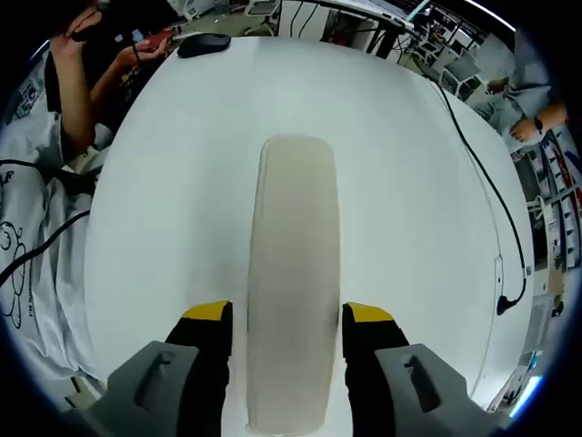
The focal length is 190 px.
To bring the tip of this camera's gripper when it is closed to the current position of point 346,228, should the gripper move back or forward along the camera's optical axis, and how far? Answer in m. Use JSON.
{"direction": "forward", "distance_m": 0.025}

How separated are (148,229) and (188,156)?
7.6cm

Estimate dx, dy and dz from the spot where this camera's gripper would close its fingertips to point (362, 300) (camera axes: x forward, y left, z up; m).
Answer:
(0.009, -0.048, -0.011)

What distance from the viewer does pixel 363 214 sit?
0.158m

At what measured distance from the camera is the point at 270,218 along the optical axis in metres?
0.115

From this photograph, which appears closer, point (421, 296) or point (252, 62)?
point (421, 296)

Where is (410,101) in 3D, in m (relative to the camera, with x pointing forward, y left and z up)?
(0.231, -0.207, 0.198)

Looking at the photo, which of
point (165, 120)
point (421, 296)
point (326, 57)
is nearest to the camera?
point (421, 296)

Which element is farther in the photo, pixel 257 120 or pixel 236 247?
pixel 257 120

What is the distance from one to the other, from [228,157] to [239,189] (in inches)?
1.34

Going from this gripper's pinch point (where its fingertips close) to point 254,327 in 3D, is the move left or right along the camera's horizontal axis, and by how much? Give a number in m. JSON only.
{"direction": "left", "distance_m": 0.031}

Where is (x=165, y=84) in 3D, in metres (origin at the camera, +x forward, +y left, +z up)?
(0.185, 0.179, 0.196)

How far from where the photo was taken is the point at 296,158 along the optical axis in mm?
127

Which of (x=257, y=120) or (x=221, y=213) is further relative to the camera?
(x=257, y=120)

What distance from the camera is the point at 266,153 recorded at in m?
0.128

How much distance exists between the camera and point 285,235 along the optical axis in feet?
0.369

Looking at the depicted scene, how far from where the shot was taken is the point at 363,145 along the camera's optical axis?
18.1cm

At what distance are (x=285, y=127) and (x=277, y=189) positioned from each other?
0.300 ft

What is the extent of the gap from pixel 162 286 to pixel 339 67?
0.362 meters

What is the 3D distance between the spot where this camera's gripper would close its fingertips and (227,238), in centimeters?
7.1

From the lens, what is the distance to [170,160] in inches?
5.99

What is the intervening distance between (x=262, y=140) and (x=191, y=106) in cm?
10.6

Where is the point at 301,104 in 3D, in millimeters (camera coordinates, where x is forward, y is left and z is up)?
(189, -15, 128)

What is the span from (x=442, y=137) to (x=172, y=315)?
41.5 cm

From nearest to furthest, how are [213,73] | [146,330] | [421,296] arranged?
[146,330] → [421,296] → [213,73]

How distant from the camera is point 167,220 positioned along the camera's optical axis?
0.137m

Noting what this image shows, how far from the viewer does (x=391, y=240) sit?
0.154 metres
